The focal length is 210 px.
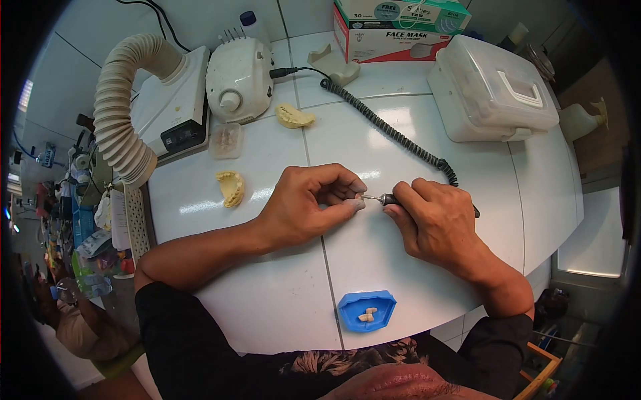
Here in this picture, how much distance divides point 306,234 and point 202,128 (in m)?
0.236

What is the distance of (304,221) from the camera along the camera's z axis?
219mm

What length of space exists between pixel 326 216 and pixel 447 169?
20.4cm

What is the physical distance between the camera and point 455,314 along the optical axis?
25.8cm

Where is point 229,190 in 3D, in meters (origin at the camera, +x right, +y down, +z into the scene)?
(-0.141, -0.005, 0.289)

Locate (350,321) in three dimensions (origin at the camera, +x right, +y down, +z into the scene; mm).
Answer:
(42, 190, 261)

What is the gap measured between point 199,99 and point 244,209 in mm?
200

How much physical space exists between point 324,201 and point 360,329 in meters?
0.202

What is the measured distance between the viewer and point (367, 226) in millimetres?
281

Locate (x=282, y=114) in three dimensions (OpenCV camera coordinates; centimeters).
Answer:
(-6.1, -11.9, 28.9)

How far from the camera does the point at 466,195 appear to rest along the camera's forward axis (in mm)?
214

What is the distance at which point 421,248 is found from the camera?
220mm

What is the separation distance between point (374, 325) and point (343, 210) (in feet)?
0.627

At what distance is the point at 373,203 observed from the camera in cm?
28.3

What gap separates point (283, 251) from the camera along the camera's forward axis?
0.922ft

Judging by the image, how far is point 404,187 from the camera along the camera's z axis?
22.9 centimetres

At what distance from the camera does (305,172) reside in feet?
0.710
